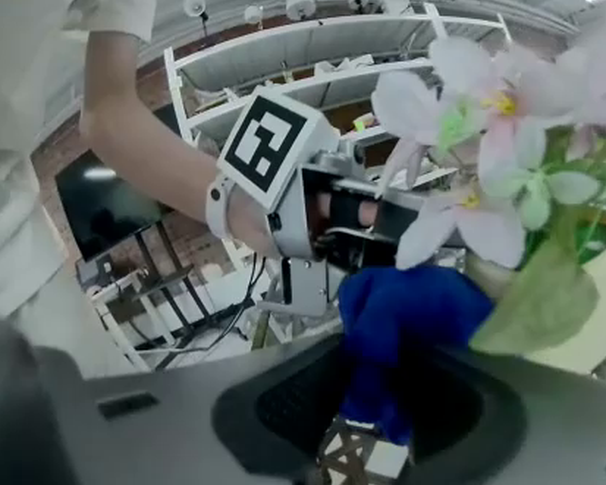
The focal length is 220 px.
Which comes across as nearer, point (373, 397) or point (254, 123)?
point (373, 397)

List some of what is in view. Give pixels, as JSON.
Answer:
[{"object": "bunched blue cloth", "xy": [398, 328]}]

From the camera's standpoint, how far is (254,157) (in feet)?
0.47

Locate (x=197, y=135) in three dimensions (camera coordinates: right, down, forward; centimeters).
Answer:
(-76.4, -70.9, 144.9)

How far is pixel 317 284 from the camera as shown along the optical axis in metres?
0.16

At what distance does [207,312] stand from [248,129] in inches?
81.85

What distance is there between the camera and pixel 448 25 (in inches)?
43.83

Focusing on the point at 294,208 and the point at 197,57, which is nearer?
the point at 294,208

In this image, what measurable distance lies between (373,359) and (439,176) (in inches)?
66.70

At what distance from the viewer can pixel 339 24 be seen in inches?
43.60

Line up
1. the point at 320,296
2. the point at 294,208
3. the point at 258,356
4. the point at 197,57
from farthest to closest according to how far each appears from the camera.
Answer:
the point at 197,57, the point at 320,296, the point at 294,208, the point at 258,356

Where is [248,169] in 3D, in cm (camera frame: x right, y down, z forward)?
(-3.8, -4.8, 14.7)

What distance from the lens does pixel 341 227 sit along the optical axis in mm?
143

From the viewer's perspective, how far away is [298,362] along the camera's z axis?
0.252 ft

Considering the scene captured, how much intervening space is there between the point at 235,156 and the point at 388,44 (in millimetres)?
2334

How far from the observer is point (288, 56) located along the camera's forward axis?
1453mm

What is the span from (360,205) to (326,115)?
6.594 ft

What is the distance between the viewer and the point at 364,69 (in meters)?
1.18
